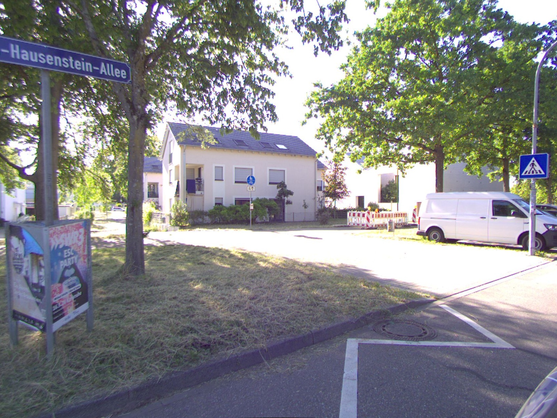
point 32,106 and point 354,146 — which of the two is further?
point 354,146

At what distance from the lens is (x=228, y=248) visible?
415 inches

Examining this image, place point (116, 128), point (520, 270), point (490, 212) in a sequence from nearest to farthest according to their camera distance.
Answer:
point (520, 270), point (490, 212), point (116, 128)

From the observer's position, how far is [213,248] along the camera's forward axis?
34.5 feet

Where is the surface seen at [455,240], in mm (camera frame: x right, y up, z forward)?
(7685, -1311, 14991)

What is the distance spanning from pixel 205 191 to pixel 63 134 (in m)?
16.2

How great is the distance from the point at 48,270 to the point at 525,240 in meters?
14.1

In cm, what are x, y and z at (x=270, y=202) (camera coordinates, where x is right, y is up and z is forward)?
(-75, 56, 3126)

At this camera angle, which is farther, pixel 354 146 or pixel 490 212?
pixel 354 146

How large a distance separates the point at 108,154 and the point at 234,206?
12606 millimetres

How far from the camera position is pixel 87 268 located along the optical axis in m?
6.76

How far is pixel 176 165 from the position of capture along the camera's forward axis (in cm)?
3331

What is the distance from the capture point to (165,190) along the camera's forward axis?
37.8m

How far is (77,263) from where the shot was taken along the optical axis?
767 centimetres

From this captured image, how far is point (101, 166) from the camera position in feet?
244

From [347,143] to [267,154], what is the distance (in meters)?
14.2

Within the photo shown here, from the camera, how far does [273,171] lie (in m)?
35.4

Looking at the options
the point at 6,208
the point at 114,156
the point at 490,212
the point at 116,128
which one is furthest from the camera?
the point at 6,208

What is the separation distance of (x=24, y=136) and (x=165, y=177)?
2079cm

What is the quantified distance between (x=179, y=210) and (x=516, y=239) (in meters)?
23.6

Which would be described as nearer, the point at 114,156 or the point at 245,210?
the point at 114,156

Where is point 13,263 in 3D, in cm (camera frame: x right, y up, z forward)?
(-245, -48, 320)

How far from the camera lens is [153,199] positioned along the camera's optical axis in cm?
5497
